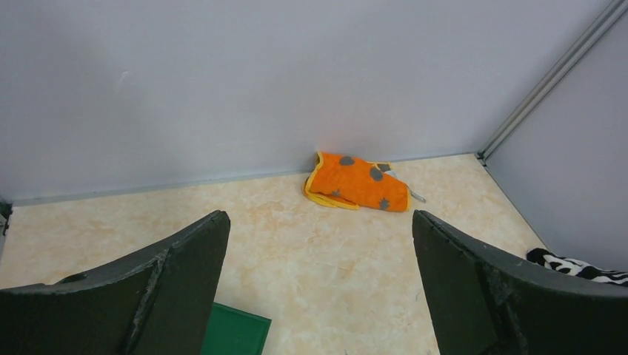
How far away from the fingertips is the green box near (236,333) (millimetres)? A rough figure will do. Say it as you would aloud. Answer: three hundred sixty-eight millimetres
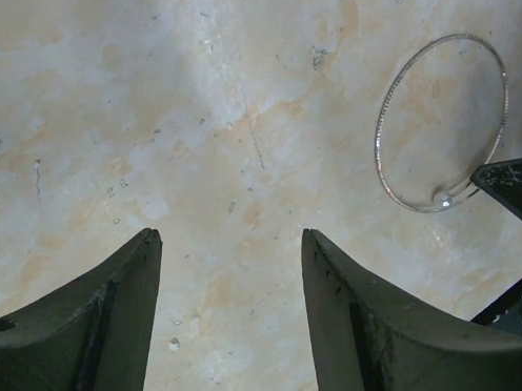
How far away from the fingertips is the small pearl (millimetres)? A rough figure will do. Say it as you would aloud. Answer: two hundred fourteen millimetres
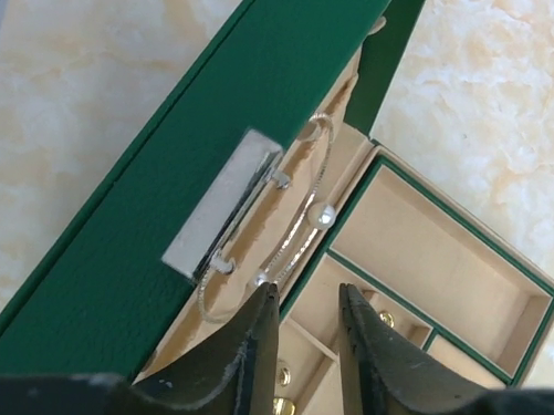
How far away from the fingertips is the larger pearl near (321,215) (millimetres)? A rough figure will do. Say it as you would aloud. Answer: one hundred eighteen millimetres
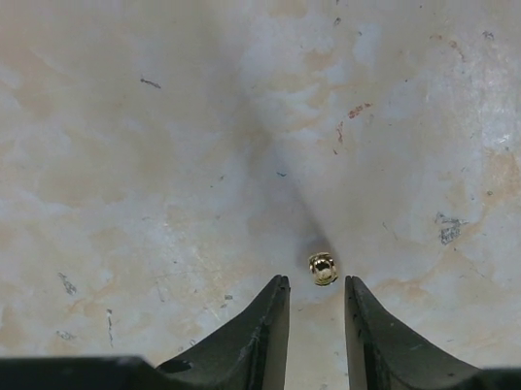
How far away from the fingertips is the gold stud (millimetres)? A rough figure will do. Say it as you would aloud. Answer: fifteen millimetres
